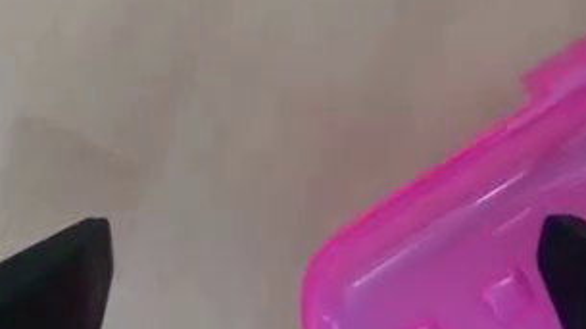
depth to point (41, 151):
17.3 centimeters
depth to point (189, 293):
16.9 centimeters
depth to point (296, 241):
16.7 centimeters
